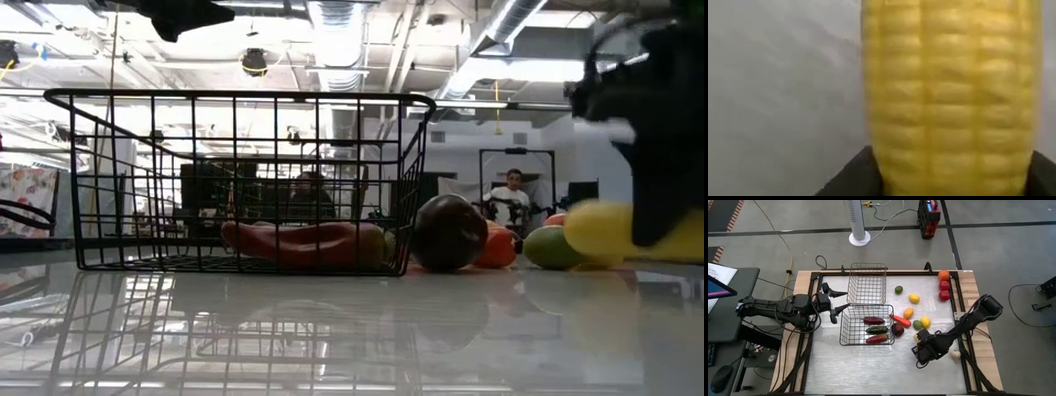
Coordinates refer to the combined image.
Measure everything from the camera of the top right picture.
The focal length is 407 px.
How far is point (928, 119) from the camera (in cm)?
7.9
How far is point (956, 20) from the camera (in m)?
0.076
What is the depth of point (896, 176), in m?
0.084
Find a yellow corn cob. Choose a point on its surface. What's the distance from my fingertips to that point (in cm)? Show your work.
Where the fingertips would meet: at (945, 164), depth ≈ 10.9 cm
Yellow corn cob: at (950, 56), depth ≈ 7.7 cm
Ahead = object depth - fingertip depth = 7.7 - 10.9 = -3.2 cm
Right of the fingertips ≈ -0.2 cm
Down from the fingertips ≈ -2.6 cm
Distance = √(ahead² + right² + down²) = √((-3.2)² + (-0.2)² + (-2.6)²) = 4.1 cm
